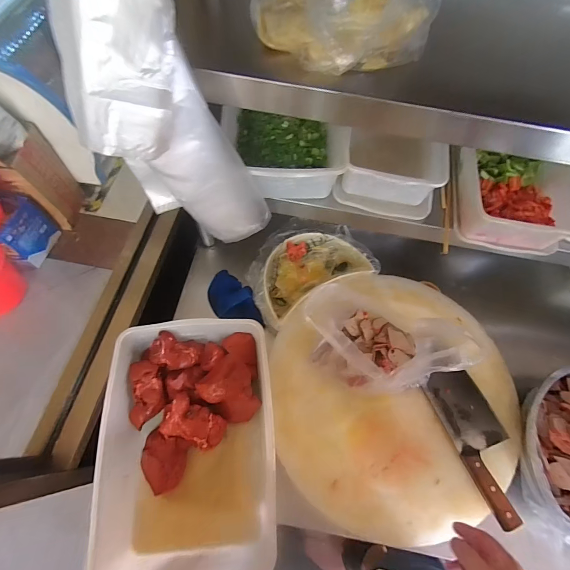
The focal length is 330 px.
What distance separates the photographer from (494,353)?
2.114 ft

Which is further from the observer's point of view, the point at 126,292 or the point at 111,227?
the point at 111,227

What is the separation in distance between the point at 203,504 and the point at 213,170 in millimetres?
556

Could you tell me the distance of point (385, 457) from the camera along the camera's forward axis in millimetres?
579

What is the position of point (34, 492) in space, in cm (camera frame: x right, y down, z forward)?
(-34.2, 28.5, 45.6)

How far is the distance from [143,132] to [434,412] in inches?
25.35

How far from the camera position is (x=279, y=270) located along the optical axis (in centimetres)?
70.6

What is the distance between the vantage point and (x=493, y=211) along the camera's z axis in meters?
0.563

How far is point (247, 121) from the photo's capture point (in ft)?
2.053

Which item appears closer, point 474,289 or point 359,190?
point 359,190

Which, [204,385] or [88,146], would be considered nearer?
[88,146]

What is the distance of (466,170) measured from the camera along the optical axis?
0.576m

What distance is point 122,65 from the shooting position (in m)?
0.328

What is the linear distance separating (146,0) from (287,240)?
0.476 meters

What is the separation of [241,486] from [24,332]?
135.4cm

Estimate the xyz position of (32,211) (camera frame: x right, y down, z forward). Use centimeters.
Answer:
(-114.4, -33.4, 151.3)

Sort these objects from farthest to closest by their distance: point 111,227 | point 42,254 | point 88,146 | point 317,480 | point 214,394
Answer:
point 111,227, point 42,254, point 214,394, point 317,480, point 88,146

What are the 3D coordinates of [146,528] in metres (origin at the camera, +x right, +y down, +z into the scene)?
(-0.225, 0.396, 0.541)

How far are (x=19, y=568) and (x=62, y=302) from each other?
1016mm

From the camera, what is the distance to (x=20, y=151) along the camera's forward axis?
1.344 metres

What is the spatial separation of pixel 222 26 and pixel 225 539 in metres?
0.889

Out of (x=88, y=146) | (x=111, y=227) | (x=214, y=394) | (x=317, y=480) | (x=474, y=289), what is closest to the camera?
(x=88, y=146)

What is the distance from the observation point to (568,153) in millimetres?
1008
